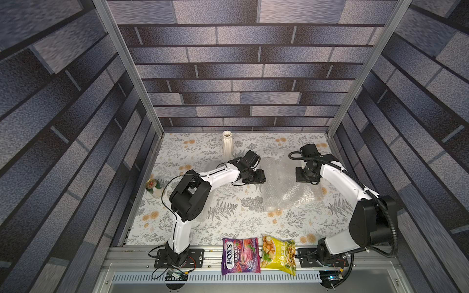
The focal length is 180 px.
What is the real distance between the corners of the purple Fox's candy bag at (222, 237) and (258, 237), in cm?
15.8
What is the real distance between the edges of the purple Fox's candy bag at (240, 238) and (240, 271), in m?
0.119
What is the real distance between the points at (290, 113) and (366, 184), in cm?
58.4
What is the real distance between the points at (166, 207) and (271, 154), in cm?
73.7
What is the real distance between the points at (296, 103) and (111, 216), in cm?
114.7
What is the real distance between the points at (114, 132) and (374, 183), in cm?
125.9
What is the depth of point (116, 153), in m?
0.819
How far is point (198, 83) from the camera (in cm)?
99.9
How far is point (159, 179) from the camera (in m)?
1.001
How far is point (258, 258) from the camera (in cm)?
74.5
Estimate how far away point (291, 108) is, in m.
1.139
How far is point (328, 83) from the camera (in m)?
1.000
